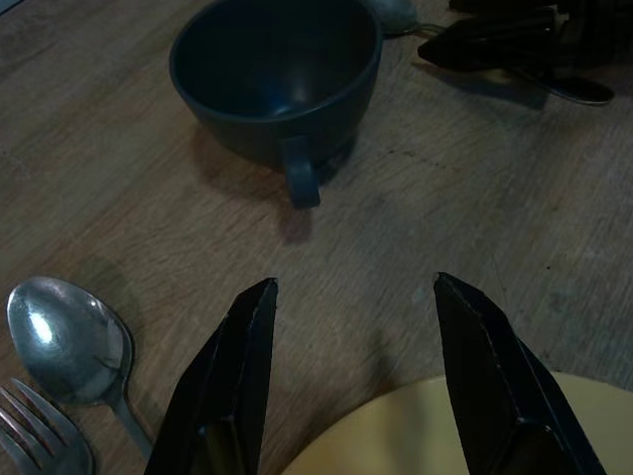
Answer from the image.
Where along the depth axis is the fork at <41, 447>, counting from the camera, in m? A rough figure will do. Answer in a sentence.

Seen from the camera, the fork at <41, 447> lies at a depth of 0.17 m.

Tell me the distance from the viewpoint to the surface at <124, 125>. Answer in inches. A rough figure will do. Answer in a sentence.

The z-distance from the camera to the surface at <124, 125> is 10 in.

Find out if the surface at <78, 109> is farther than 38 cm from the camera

no

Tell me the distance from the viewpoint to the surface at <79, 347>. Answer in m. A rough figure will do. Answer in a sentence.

The camera is separated from the surface at <79, 347> by 0.17 m.

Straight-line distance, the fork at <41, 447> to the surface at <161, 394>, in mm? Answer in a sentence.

The vector from the fork at <41, 447> to the surface at <161, 394> has a length of 49 mm.

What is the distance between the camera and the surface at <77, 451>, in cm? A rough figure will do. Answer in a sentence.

The z-distance from the camera to the surface at <77, 451> is 16 cm.

